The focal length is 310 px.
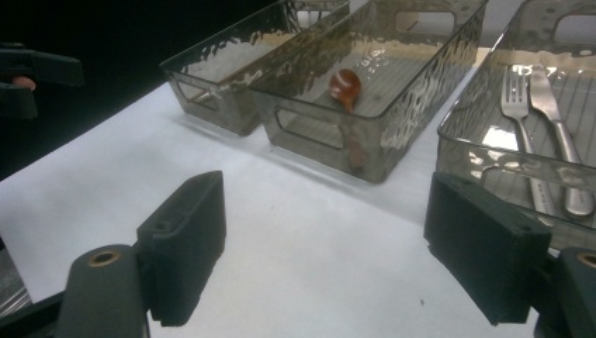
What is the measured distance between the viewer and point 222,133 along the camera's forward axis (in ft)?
1.337

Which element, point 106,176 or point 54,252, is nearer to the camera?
point 54,252

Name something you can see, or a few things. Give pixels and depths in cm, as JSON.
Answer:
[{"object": "metal fork", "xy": [522, 116], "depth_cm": 30.7}]

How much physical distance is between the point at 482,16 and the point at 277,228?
34.2 cm

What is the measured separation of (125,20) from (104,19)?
0.114 feet

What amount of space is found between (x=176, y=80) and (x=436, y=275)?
380mm

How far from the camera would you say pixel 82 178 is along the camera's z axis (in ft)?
1.322

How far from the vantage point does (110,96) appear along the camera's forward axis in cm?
56.7

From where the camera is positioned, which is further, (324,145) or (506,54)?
(506,54)

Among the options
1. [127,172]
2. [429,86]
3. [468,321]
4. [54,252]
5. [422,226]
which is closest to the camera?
[468,321]

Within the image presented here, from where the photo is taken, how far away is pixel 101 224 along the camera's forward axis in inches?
12.98

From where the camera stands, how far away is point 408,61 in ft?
1.437

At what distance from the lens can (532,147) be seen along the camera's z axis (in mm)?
276

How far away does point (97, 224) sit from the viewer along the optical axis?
0.331 m

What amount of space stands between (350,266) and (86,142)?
45.2 cm

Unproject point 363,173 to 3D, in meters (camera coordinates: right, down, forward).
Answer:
(0.061, 0.005, 0.285)

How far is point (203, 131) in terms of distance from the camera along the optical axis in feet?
1.380

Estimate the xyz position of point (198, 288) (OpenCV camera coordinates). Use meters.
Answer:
(-0.024, 0.029, 0.074)
